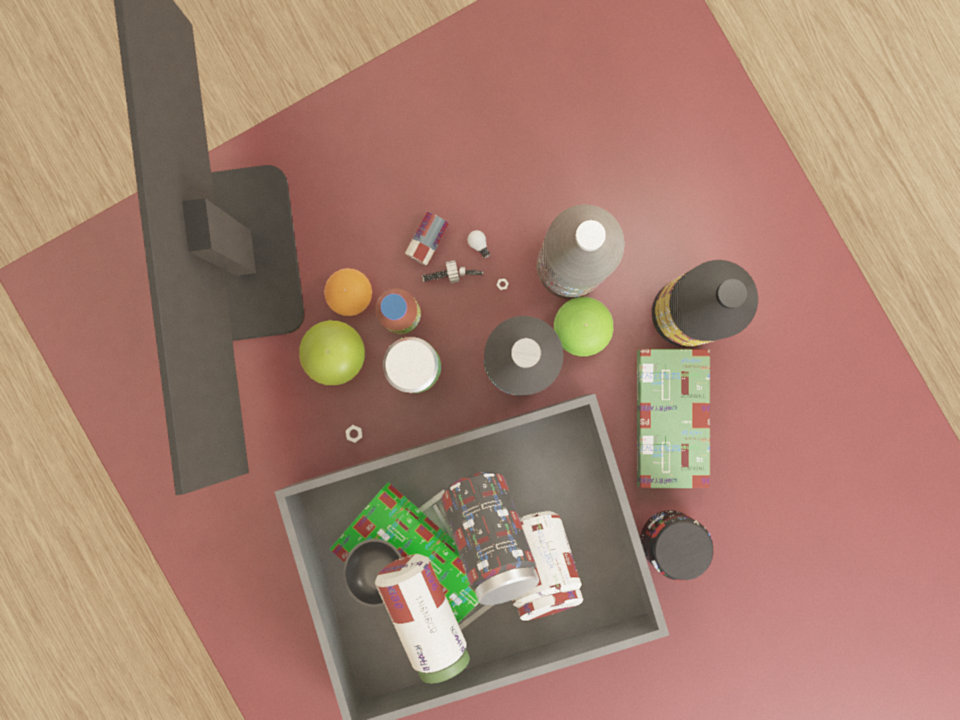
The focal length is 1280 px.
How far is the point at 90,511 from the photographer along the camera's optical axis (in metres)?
2.431

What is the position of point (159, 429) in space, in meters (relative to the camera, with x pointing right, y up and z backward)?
(-0.413, -0.090, -1.645)

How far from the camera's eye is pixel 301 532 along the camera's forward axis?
156.5 cm

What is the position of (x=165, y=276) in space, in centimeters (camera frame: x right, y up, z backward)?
(-31.0, 8.2, -125.7)

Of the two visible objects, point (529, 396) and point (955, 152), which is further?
point (955, 152)

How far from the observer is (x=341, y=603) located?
1.635 m

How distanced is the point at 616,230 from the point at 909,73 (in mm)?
1313

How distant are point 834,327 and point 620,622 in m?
0.469

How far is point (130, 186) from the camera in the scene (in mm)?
2449

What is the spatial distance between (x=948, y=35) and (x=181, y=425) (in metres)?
1.834

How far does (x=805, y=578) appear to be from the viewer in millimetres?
1638

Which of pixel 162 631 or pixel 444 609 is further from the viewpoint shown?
pixel 162 631

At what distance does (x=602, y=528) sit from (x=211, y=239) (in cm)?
62.3

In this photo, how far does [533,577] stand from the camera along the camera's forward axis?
1.452 metres

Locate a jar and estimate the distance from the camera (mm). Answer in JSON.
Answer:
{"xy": [423, 618], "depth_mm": 1475}

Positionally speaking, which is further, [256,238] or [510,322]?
[256,238]

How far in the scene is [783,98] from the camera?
2.452m

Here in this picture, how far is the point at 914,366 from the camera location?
164.6cm

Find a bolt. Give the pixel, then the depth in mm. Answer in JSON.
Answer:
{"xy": [446, 273], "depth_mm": 1631}
